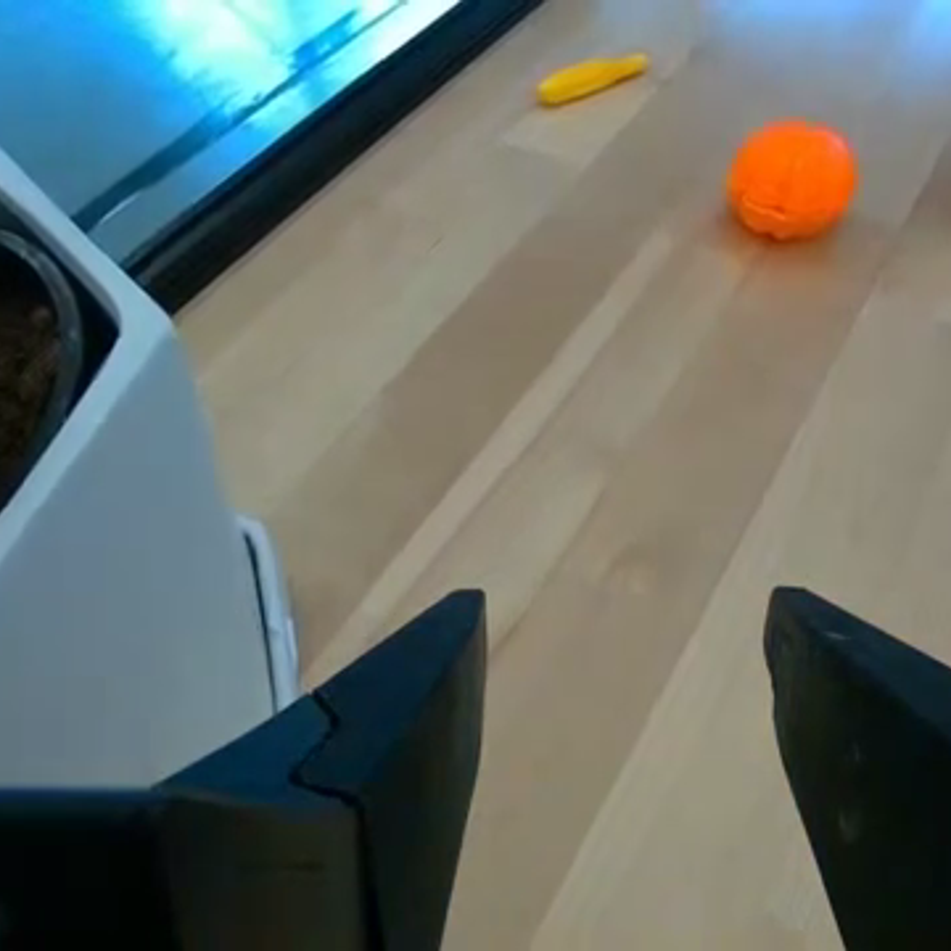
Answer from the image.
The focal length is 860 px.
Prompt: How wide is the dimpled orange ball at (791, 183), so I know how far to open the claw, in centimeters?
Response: 5.0 centimeters

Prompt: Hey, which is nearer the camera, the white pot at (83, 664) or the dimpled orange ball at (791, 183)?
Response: the white pot

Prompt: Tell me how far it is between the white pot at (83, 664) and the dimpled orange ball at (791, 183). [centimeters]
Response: 31.4 centimeters

